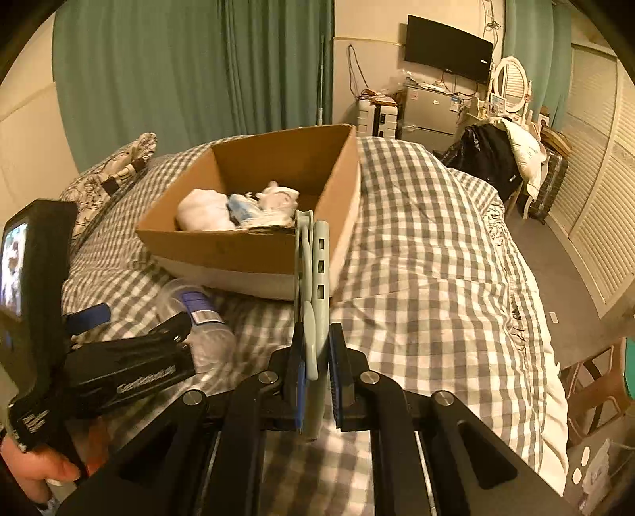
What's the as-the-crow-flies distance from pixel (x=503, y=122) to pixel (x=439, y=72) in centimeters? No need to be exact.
110

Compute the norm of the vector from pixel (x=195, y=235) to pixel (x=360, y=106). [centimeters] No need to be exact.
161

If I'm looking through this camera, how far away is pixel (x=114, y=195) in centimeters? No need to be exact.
43

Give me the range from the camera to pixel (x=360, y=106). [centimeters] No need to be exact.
136

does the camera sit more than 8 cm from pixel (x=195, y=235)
yes

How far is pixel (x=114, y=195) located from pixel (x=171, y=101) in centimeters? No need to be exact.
112

